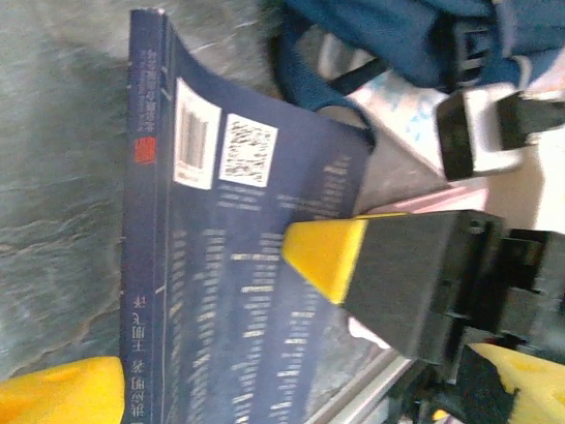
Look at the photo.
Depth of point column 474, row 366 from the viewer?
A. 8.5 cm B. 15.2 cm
A.
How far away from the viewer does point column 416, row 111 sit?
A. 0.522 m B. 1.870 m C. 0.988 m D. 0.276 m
D.
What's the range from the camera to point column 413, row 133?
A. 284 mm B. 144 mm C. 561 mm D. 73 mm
A.
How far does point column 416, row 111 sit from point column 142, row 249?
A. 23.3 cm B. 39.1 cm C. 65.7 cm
A.
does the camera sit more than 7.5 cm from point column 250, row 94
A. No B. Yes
B.
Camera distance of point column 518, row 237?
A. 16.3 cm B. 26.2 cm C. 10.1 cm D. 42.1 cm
A.
